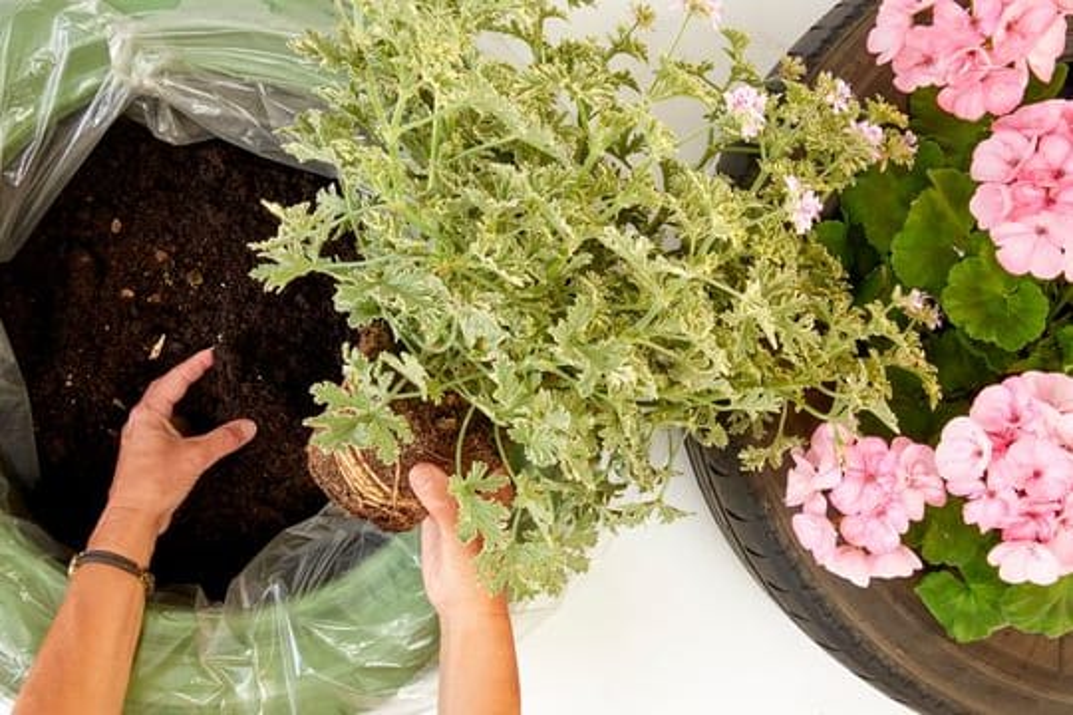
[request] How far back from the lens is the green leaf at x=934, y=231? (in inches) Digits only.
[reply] 57.2
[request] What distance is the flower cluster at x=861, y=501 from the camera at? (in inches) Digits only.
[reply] 55.3
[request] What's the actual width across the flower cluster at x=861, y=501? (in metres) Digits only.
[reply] 0.110
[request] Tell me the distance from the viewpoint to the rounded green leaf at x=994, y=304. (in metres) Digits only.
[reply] 1.433
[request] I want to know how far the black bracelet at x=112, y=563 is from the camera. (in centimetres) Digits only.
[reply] 155.7
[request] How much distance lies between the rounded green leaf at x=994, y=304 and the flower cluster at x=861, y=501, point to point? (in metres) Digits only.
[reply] 0.176
